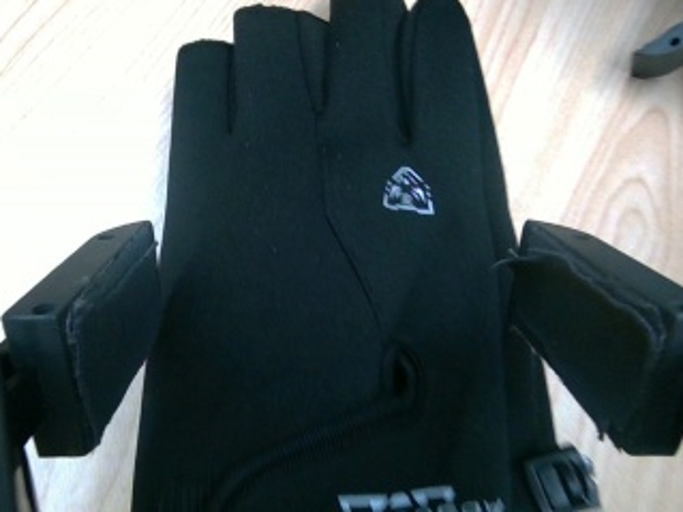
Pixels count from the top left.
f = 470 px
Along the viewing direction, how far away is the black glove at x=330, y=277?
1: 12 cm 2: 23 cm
1: 12 cm
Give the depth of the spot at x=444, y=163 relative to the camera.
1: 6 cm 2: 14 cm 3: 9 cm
2: 14 cm
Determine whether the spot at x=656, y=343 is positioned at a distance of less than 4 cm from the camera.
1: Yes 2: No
2: No
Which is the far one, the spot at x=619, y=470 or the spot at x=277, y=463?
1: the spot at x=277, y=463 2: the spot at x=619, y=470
2: the spot at x=619, y=470
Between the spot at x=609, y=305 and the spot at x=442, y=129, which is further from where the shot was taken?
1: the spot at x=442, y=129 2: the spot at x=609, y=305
1: the spot at x=442, y=129
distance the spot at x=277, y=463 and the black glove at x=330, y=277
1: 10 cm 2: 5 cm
2: 5 cm
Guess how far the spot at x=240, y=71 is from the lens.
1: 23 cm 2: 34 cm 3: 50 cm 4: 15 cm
4: 15 cm
